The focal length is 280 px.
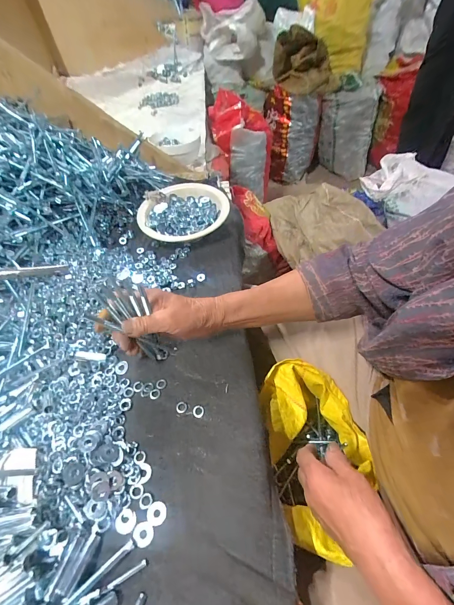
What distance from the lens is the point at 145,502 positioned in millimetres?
293

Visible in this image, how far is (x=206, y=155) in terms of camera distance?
77.2 cm

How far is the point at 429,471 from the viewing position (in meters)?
0.239

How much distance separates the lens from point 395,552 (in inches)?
9.51

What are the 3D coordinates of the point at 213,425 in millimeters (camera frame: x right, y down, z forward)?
(-16, 146, 336)

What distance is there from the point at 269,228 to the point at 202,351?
0.508 m

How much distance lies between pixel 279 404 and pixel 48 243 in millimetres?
501

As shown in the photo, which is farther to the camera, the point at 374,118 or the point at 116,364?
the point at 374,118

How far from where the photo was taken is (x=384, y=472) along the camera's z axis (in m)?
0.339

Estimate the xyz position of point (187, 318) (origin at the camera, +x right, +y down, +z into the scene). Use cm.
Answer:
(-4.7, 1.9, 33.9)

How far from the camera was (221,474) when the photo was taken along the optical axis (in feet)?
1.003

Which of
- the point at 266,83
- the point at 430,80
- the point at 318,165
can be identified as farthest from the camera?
the point at 318,165

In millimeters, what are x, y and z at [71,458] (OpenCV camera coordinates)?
(-164, 164, 299)

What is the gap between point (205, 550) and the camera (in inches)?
10.33

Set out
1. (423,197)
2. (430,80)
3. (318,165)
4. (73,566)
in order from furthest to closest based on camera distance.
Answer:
(318,165), (430,80), (423,197), (73,566)

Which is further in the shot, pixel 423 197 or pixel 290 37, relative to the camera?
pixel 290 37

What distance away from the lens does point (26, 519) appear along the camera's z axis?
26.4 centimetres

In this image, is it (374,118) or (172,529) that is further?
(374,118)

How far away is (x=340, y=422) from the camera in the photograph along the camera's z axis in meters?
0.461

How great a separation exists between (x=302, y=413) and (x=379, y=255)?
0.861 ft

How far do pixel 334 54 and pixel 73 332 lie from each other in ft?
6.226

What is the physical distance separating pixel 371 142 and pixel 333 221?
119.8 centimetres

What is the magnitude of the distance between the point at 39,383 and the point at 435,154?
163.9 cm
